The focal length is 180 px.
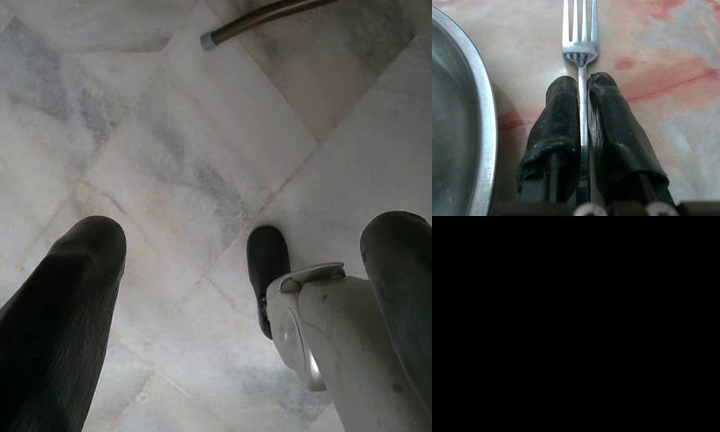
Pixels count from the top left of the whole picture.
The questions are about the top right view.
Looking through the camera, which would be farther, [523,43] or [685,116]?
[523,43]

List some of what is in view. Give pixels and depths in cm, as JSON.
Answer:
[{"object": "fork", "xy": [581, 48], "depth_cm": 11.5}]

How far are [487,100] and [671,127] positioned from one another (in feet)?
0.298

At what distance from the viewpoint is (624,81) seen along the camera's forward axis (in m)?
0.111

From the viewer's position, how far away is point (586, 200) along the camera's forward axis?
0.238 ft

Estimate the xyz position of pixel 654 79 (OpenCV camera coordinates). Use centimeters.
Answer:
(5.1, -1.6, 11.2)

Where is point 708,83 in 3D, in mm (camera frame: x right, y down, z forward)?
(83, -14, 110)

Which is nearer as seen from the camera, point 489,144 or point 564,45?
point 489,144

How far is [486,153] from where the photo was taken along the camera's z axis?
0.060m

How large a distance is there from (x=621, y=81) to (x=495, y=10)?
0.355 ft

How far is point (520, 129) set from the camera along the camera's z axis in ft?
0.308

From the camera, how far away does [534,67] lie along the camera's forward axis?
112 mm

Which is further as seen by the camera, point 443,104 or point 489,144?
point 443,104

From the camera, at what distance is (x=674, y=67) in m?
0.116

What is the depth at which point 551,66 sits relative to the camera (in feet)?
0.371

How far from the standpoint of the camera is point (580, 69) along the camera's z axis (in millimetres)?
110

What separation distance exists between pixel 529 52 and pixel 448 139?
0.222 feet
